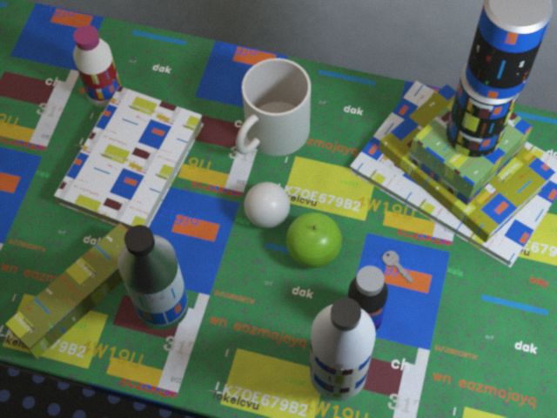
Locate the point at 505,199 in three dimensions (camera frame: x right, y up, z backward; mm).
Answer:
(277, 11, -1135)

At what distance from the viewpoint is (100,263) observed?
1.107 metres

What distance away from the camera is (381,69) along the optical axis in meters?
1.719

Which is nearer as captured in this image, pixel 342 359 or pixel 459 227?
pixel 342 359

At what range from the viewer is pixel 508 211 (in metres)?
1.128

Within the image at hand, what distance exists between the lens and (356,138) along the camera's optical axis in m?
1.224

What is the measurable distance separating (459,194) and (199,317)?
34.7 centimetres

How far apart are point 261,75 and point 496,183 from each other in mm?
324

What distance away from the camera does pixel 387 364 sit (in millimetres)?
1084

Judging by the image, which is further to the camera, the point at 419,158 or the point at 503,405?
the point at 419,158

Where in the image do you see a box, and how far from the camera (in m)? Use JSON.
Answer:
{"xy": [70, 295], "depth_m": 1.089}

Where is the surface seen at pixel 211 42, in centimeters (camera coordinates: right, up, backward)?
(-9.4, 23.3, -130.0)

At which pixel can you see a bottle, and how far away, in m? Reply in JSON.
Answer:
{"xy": [341, 349], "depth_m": 0.930}

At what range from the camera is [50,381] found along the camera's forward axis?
1925 millimetres

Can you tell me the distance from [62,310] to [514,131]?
1.895 feet

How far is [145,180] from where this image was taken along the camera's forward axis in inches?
46.27

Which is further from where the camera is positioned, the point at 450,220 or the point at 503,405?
the point at 450,220

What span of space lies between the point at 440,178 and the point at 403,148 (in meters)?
0.068

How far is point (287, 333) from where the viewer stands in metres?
1.103
